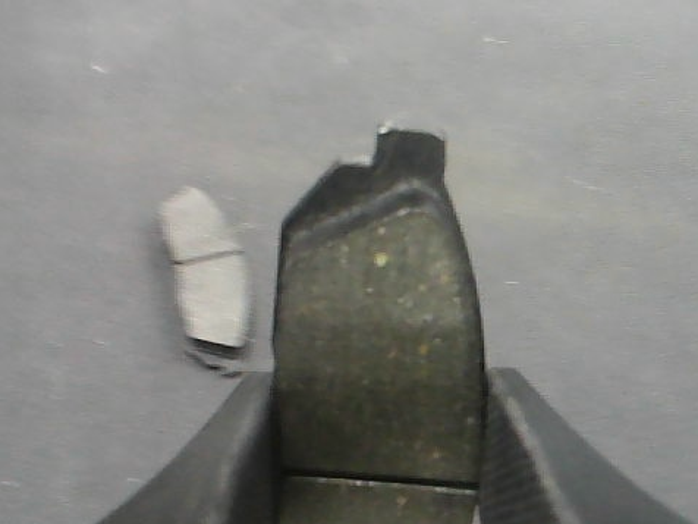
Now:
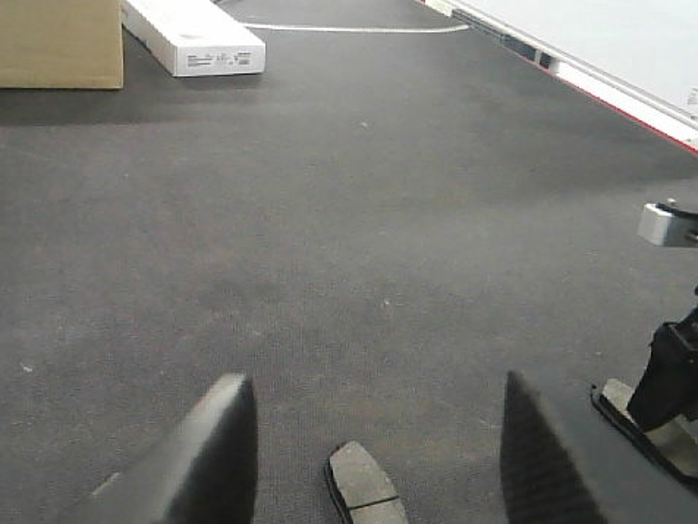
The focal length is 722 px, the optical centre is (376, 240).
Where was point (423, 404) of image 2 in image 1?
[516, 155]
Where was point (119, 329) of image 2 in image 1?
[194, 37]
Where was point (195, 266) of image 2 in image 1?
out of view
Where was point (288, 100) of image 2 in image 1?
out of view
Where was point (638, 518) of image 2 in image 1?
on the gripper
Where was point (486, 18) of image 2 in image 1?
out of view
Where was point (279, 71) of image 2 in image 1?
out of view
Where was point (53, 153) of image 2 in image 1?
out of view
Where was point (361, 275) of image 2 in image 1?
[462, 4]
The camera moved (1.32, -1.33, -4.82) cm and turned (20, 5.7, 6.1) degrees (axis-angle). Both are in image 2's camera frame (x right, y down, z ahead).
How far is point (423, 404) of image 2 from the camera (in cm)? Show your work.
Same point in image 1: (516, 155)
Lens distortion: small
With the camera's turn undone = (516, 155) rotated by (-20, -5.7, -6.1) degrees = (448, 399)
Disparity in x = 448 - 423 = 25 px
Pixels from centre = 448 - 376 = 72 px
Depth = (focal length × move right - pixels from centre × move ahead) / disparity = (722 × 1.32 - 72 × (-4.82)) / 25 = (953.04 - (-347.04)) / 25 = 1300.08 / 25 = 52.0 cm
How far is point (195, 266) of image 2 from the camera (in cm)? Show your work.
Same point in image 1: out of view, so can't triangulate
Depth ≈ 64.2 cm
